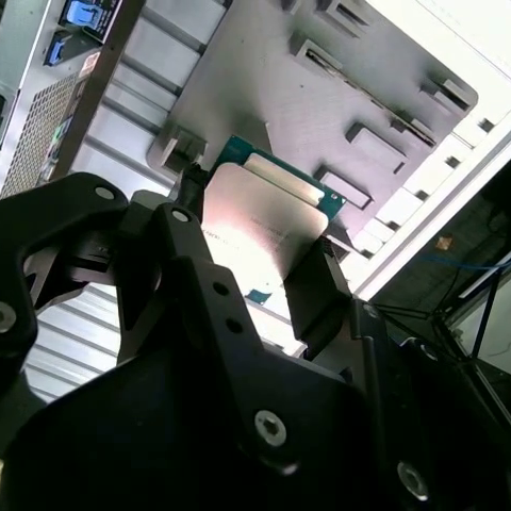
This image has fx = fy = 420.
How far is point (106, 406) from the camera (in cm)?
6.3
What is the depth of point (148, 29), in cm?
33.5
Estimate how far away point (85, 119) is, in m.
0.36
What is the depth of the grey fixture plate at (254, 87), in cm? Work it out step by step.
Physical span ≈ 21.4 cm
Opposite edges: (204, 54), (413, 171)
Span in the image = √((413 − 204)² + (171 − 54)²) = 240 px
Distance = focal length × physical span / span in the image = 420 × 21.4 / 240 = 37.5 cm
